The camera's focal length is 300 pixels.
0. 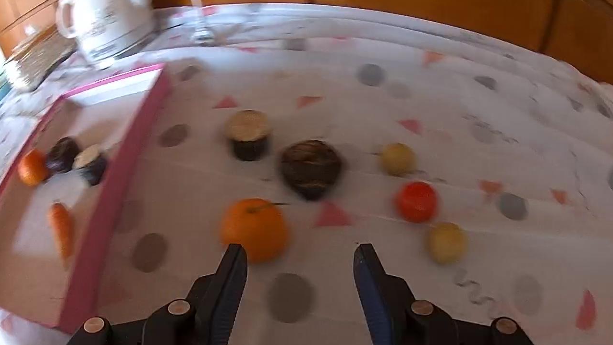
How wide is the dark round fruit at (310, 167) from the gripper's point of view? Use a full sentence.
Width-wise, the dark round fruit at (310, 167) comes in at 4.4 centimeters.

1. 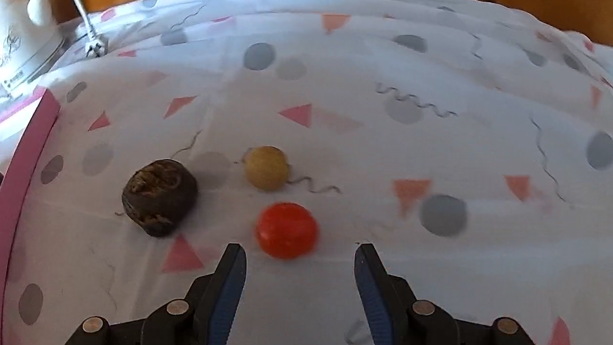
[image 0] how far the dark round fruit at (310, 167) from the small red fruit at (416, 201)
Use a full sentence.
As the crow flies, the dark round fruit at (310, 167) to the small red fruit at (416, 201) is 7.5 centimeters.

